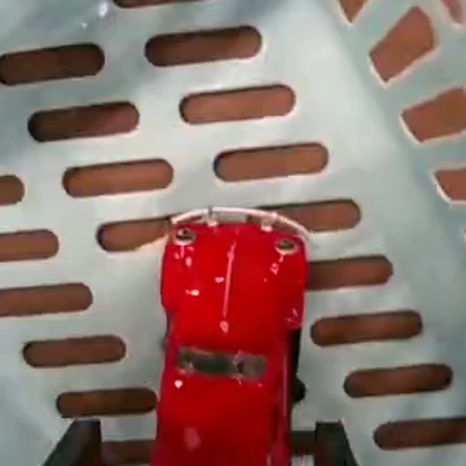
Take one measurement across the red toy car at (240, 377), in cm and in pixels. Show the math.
Physical size ≈ 3.7 cm
Endpoints: (162, 371), (290, 382)
Apparent size = sqrt((290 - 162)^2 + (382 - 371)^2) = 128 px
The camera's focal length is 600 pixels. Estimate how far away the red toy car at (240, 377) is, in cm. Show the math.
Distance from the camera = focal length * physical size / apparent size = 600 * 3.7 / 128 = 17.3 cm
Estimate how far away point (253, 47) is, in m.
0.193
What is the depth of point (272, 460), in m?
0.172
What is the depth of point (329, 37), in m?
0.188
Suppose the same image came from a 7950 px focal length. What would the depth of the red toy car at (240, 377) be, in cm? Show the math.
Distance from the camera = focal length * physical size / apparent size = 7950 * 3.7 / 128 = 229.8 cm
